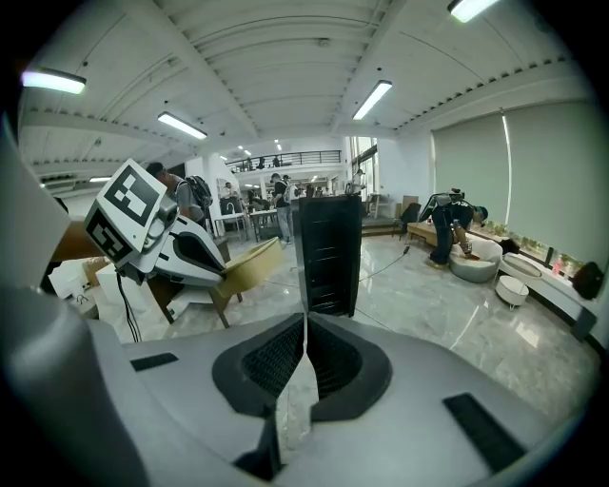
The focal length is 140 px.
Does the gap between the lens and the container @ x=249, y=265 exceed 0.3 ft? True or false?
true
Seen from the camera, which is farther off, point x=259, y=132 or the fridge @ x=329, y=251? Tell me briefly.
Point x=259, y=132, it's more distant.
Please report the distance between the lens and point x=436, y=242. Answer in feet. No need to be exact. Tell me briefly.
Depth: 7 ft.
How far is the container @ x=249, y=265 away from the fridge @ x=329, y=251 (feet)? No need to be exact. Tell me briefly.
I get 3 ft.
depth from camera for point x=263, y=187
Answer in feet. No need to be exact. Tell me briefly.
Maybe 15 ft.
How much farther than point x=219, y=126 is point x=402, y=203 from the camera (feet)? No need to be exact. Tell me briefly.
Around 4 ft deeper.
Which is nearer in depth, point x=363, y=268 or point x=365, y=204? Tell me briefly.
It looks like point x=363, y=268 is nearer.
